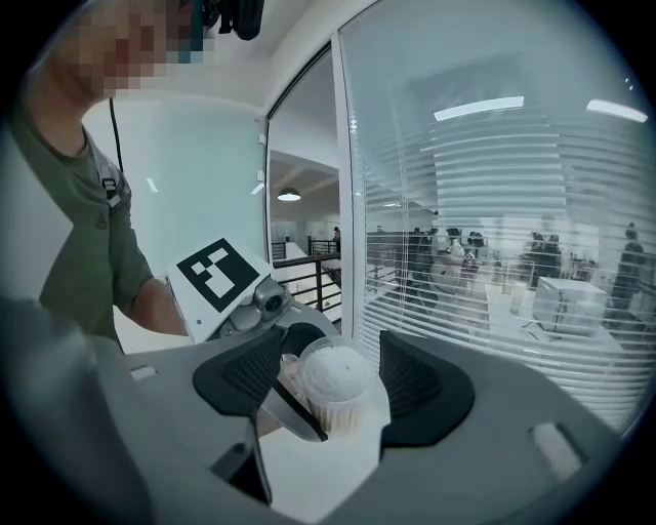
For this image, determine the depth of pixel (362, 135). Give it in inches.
15.9
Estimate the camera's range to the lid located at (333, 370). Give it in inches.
3.8
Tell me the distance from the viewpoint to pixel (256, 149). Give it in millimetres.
1055
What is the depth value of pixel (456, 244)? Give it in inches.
11.1
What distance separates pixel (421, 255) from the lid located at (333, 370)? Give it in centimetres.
34.5
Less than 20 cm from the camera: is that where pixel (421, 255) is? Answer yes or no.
no
